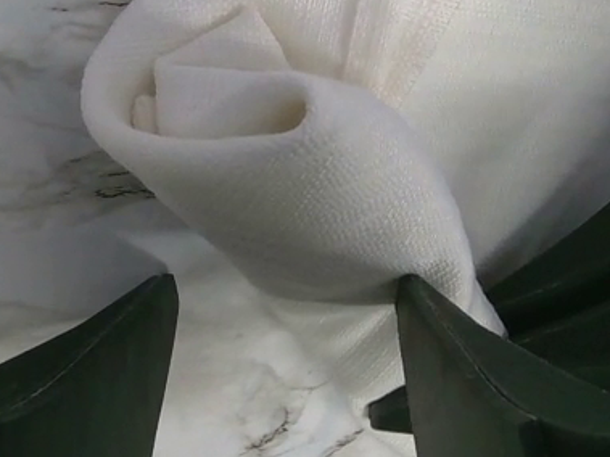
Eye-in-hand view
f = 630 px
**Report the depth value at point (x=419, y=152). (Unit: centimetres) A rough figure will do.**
13 centimetres or so.

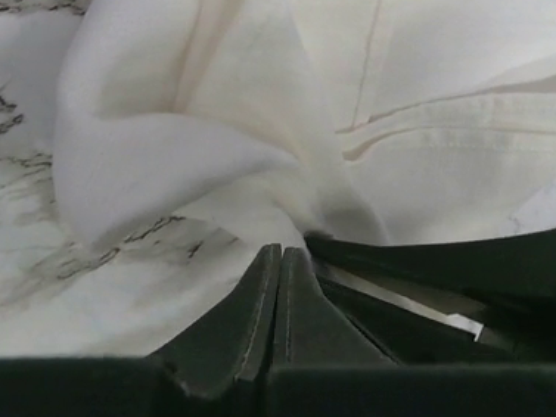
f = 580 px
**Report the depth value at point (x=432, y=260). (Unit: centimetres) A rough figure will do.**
18 centimetres or so.

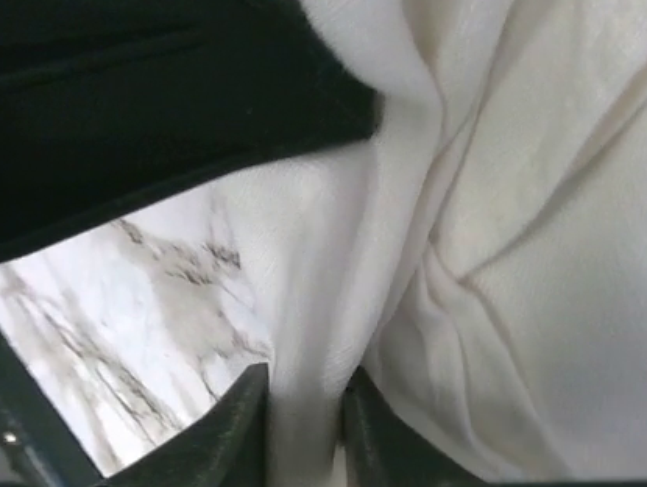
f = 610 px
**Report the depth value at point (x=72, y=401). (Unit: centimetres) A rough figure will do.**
31 centimetres or so.

